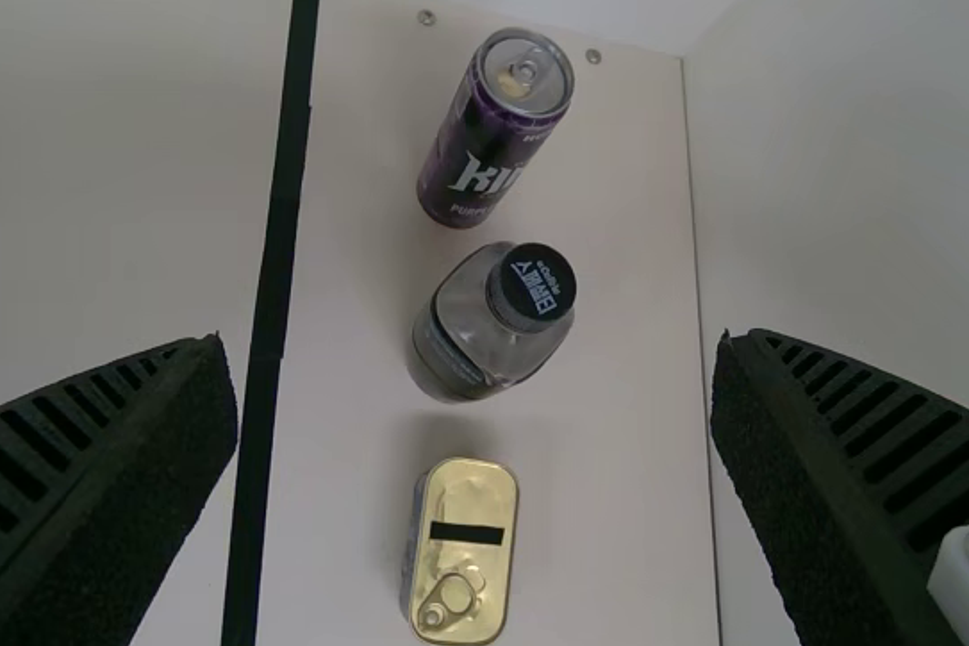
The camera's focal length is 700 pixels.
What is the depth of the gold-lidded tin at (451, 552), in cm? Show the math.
Real size ≈ 5.9 cm
Edges: (407, 548), (510, 558)
Size in the image = √((510 - 407)² + (558 - 548)²) = 103 px
Distance from the camera = focal length · real size / size in the image = 700 · 5.9 / 103 = 40.1 cm
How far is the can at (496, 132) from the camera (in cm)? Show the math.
Real size ≈ 5.3 cm
Edges: (452, 101), (531, 156)
Size in the image = √((531 - 452)² + (156 - 101)²) = 96 px
Distance from the camera = focal length · real size / size in the image = 700 · 5.3 / 96 = 38.6 cm
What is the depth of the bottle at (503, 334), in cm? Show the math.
Real size ≈ 6.3 cm
Edges: (448, 278), (537, 368)
Size in the image = √((537 - 448)² + (368 - 278)²) = 127 px
Distance from the camera = focal length · real size / size in the image = 700 · 6.3 / 127 = 34.7 cm
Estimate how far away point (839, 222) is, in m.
0.42
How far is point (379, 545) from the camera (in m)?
0.42
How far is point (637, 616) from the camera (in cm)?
46.2
